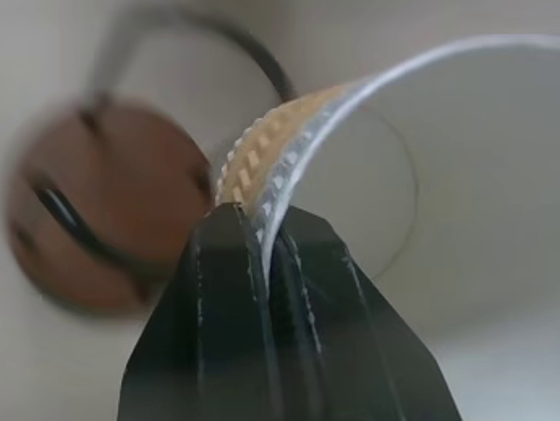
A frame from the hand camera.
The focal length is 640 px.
Q: Who's closer to the camera, the spot at (280,353) or the spot at (154,94)?
A: the spot at (280,353)
Q: From this vantage point, how far off is the spot at (366,303) in centimetres?
A: 7.1 centimeters
Q: how far is it the spot at (366,303) to the spot at (10,253)
Report lengths in centimetres.
A: 24.6 centimeters
Q: Please compare the spot at (157,119) and the spot at (363,295) and say which is nearer to the camera.
A: the spot at (363,295)
Q: Find the distance between the spot at (94,143) and the camera. Report lengths in centimetres.
A: 29.3 centimeters
